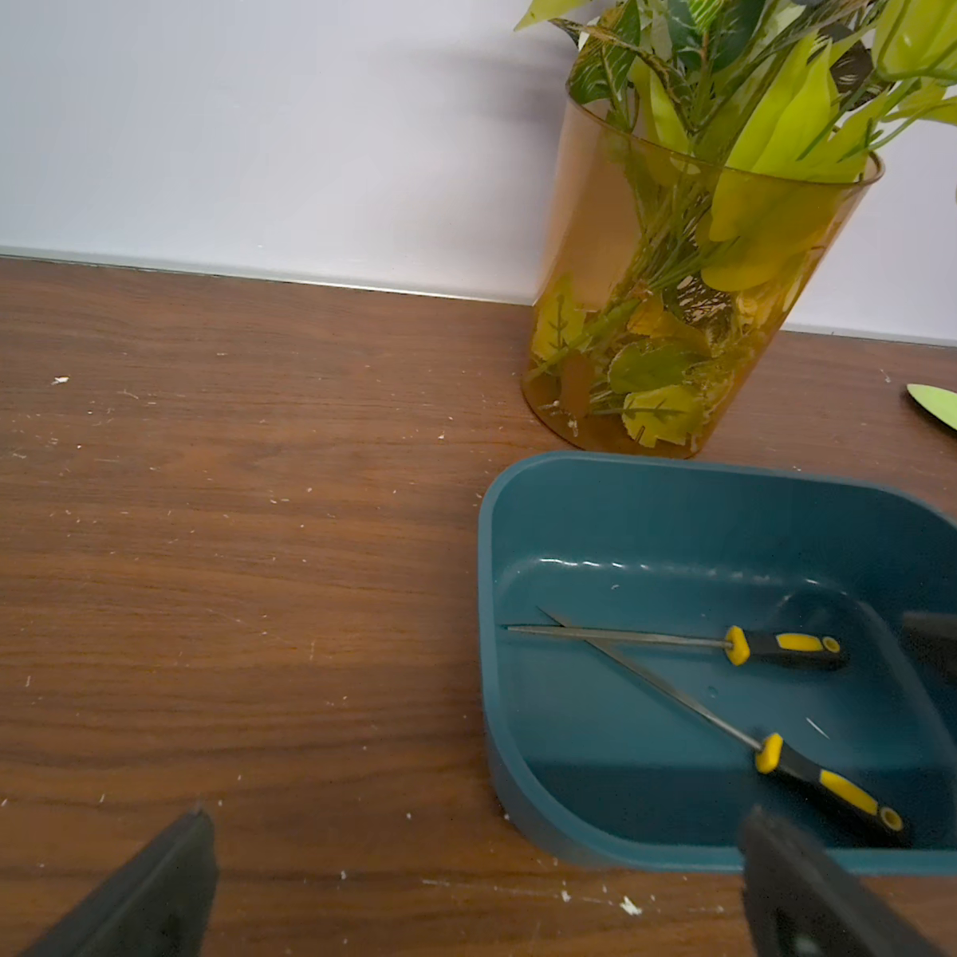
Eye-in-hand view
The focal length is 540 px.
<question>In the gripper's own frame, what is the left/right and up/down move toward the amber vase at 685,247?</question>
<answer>11.0 centimetres to the right; 8.0 centimetres up</answer>
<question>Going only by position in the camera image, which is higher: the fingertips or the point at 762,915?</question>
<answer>The fingertips</answer>
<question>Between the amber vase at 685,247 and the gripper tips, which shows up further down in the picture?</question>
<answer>The gripper tips</answer>
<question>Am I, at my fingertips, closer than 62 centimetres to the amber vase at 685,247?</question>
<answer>Yes</answer>
